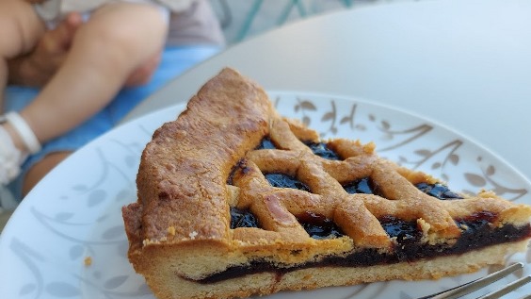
the slice of tart at (x=293, y=207) real-world length:
0.118 m
the slice of tart at (x=293, y=207) z distance from camera:
0.236 m
